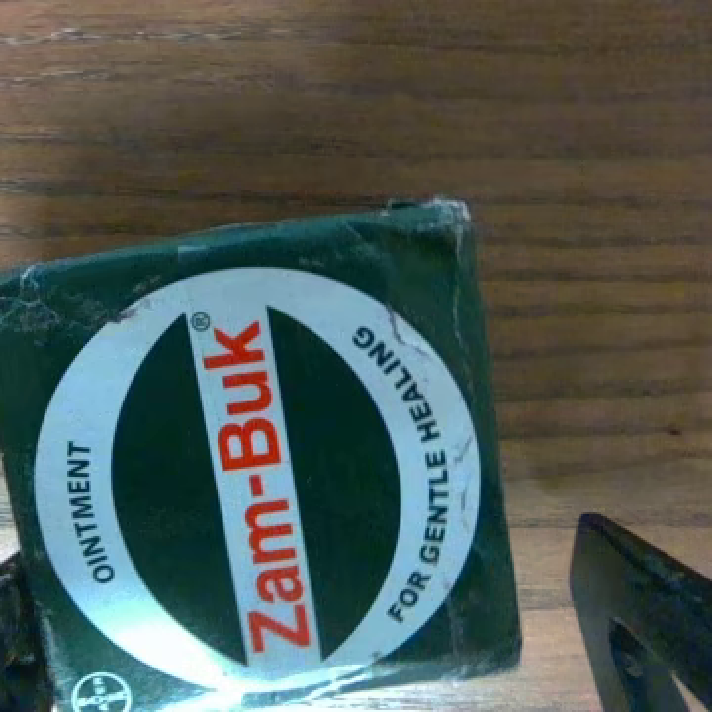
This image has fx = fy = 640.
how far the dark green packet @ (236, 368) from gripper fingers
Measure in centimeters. 3.9 cm
